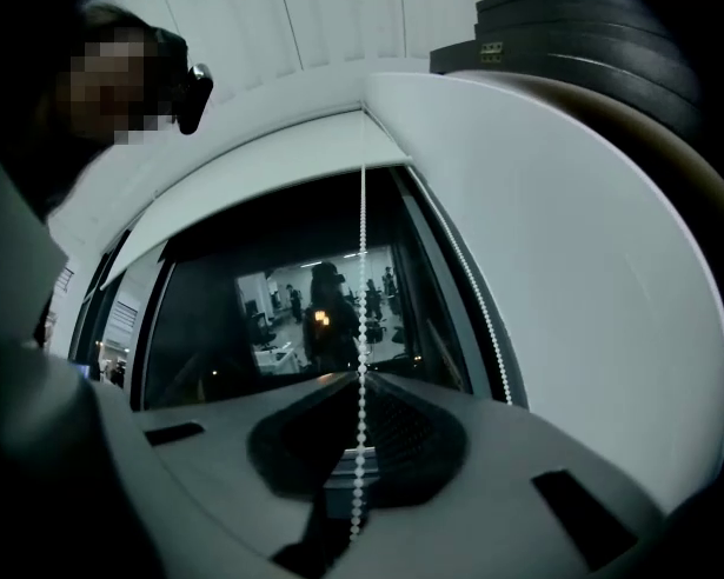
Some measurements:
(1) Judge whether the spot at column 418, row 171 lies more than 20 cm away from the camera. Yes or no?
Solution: yes
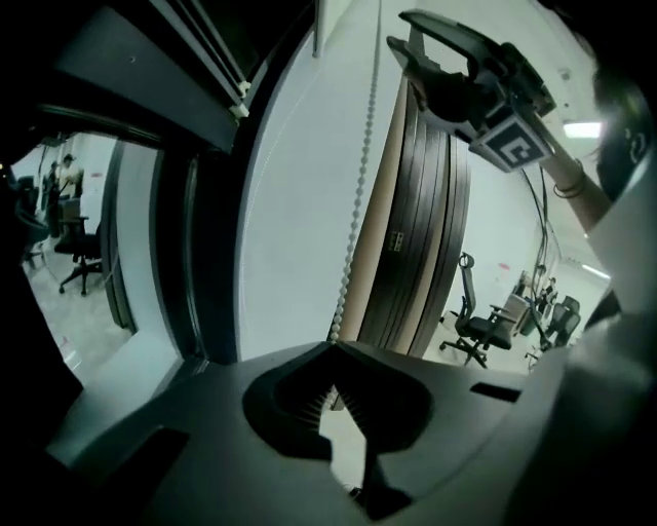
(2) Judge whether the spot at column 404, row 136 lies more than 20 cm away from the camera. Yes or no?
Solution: yes
